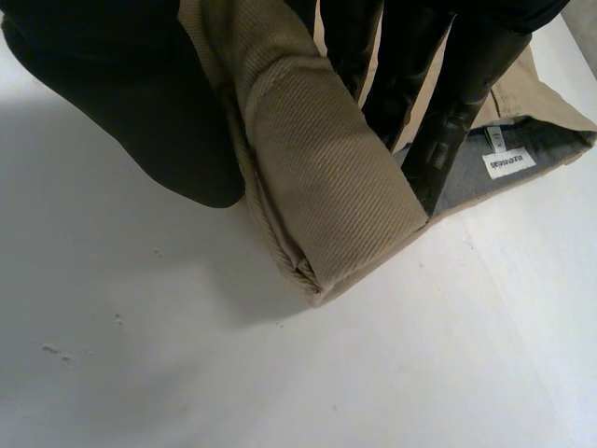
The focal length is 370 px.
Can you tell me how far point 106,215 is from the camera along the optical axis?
0.359ft

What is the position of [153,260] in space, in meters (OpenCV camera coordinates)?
(-0.044, 0.012, 0.113)

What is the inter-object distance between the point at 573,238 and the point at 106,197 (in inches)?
13.32

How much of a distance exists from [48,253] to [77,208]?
15 mm

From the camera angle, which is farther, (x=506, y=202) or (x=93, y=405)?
(x=506, y=202)

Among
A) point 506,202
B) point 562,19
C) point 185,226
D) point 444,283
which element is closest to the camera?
point 185,226

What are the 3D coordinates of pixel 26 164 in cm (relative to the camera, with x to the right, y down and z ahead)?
(-7.6, -1.6, 10.3)

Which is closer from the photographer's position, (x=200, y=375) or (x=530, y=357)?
(x=200, y=375)

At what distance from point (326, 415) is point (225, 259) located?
0.065 m

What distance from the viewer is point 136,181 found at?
0.117 metres

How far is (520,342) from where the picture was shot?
0.206 meters

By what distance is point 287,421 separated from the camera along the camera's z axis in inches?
4.70

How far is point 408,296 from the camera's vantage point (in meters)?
0.165

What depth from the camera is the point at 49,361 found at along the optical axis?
0.307 ft

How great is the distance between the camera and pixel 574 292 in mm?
266

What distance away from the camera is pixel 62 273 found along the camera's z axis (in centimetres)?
10.0

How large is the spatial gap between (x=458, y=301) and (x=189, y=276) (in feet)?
0.447

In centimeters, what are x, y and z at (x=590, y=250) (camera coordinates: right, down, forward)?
(25.0, 2.5, 30.8)

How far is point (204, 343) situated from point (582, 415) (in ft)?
0.797

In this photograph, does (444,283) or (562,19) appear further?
(562,19)

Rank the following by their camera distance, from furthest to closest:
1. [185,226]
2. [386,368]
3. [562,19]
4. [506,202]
[562,19], [506,202], [386,368], [185,226]

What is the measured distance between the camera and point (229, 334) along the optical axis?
11.8 cm

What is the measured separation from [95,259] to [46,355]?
2.7cm
